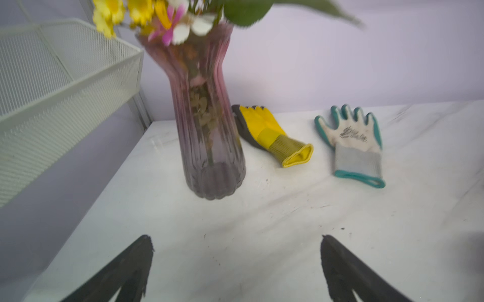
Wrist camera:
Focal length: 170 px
(1) Tap the yellow glove at (259, 129) on its right side, camera view. Does the yellow glove at (259, 129) end up farther or closer, relative to the teal-and-white glove at (355, 139)?
Solution: farther
(2) Which way do you tap the yellow glove at (259, 129), left or right in this view, to close the gap between it and the teal-and-white glove at (355, 139)?
Solution: right
